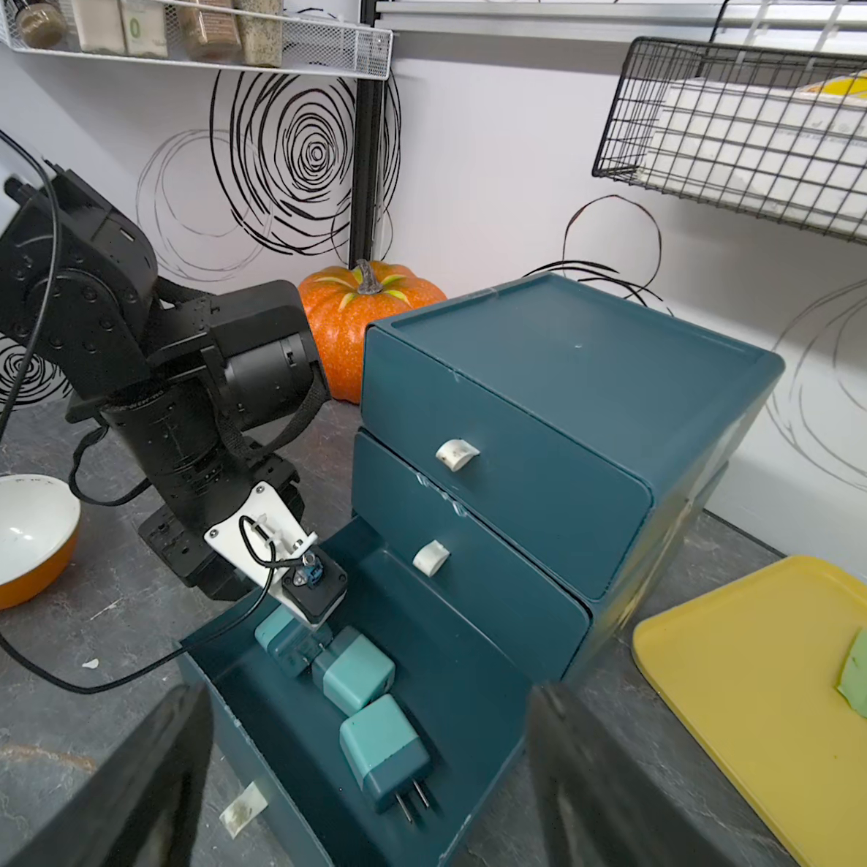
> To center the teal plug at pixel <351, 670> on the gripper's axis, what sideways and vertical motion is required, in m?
left: 0.014 m and down: 0.202 m
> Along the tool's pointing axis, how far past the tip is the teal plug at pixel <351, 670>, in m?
0.169 m
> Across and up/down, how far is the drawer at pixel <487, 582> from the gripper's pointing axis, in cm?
right: 7.0 cm and down: 12.1 cm
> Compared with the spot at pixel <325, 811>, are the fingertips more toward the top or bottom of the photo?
top
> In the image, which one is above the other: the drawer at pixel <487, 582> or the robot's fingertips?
the drawer at pixel <487, 582>
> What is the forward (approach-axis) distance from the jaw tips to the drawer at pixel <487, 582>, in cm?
16.2 cm
